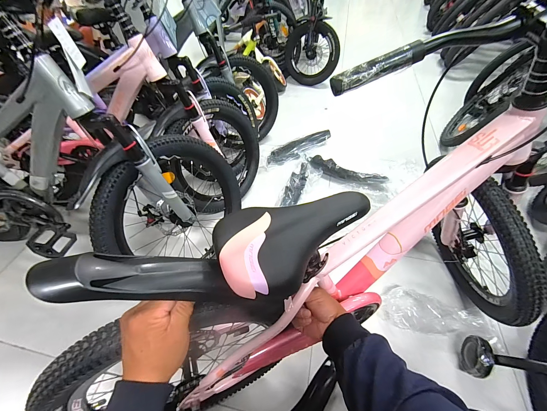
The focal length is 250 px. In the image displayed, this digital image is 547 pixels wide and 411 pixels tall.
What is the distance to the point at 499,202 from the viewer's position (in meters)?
0.548

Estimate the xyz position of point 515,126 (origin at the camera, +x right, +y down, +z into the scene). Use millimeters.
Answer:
(382, -124, 398)

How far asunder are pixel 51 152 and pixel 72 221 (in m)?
0.603

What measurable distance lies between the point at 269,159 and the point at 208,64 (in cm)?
49.3

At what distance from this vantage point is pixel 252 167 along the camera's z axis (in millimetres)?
1143

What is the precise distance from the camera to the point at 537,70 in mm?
346

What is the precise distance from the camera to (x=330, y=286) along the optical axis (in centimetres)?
53.6

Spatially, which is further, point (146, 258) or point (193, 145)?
point (193, 145)

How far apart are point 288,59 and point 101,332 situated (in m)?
1.849

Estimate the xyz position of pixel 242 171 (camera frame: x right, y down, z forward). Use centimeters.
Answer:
(-14.0, -15.4, 113.7)

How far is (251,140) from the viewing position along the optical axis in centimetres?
107.9

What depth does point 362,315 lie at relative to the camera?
58.9cm

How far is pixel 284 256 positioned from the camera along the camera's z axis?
32.3 centimetres

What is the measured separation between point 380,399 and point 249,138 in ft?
3.100

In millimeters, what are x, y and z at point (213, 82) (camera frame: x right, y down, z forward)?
(-251, -513, 1055)

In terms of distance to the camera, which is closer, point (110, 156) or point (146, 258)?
point (146, 258)

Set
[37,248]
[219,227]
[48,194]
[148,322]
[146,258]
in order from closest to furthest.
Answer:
1. [148,322]
2. [146,258]
3. [219,227]
4. [37,248]
5. [48,194]

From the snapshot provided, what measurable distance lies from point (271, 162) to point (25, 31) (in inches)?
36.43

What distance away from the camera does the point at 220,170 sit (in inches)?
35.00

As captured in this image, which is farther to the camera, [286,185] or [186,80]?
[286,185]

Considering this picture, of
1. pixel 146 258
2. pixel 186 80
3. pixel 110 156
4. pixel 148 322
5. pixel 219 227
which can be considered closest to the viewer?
pixel 148 322

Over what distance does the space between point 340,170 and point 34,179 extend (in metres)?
1.119

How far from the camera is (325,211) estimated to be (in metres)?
0.366
